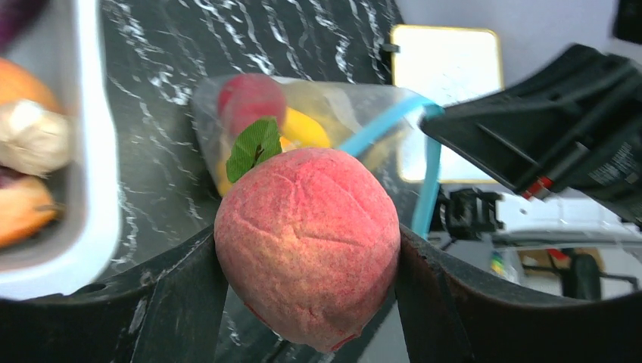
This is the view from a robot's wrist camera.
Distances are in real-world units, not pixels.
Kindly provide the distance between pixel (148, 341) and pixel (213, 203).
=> approx 12.8 inches
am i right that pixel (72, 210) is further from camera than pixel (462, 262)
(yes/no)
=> yes
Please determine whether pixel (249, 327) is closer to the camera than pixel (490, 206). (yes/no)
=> yes
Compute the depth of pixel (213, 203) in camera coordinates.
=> Estimated at 15.1 inches.
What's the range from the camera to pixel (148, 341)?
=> The depth is 2.7 inches.
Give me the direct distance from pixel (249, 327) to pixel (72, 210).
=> I'd say 9.8 inches.
